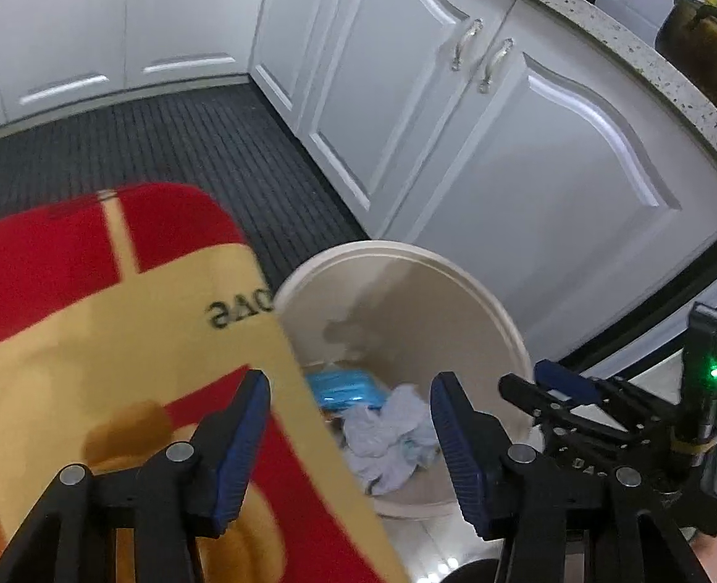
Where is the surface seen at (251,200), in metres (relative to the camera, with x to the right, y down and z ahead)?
(-0.280, -0.240, 0.954)

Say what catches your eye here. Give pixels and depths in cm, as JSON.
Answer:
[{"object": "blue packet", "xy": [339, 383], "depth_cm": 49.2}, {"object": "cream round trash bin", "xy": [404, 262], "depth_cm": 39.7}, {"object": "dark floor mat", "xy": [120, 145], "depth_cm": 92.1}]

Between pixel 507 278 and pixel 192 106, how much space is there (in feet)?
3.72

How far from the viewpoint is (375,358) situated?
0.52 m

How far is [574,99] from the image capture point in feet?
1.38

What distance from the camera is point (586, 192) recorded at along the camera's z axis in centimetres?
46.0

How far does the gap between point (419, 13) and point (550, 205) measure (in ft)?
1.42

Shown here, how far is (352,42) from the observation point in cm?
74.6

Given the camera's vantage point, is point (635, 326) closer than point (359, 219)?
Yes

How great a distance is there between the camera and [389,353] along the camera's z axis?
511 millimetres

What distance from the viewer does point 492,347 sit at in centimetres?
39.4

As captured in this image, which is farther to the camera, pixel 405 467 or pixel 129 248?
pixel 405 467

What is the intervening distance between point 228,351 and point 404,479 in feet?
1.04

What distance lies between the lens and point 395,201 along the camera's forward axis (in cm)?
81.8

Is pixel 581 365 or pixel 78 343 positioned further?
pixel 581 365

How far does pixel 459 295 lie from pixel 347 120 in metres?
0.63

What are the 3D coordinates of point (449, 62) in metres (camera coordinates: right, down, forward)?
(0.161, -0.400, 0.568)

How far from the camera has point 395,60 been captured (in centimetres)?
66.6
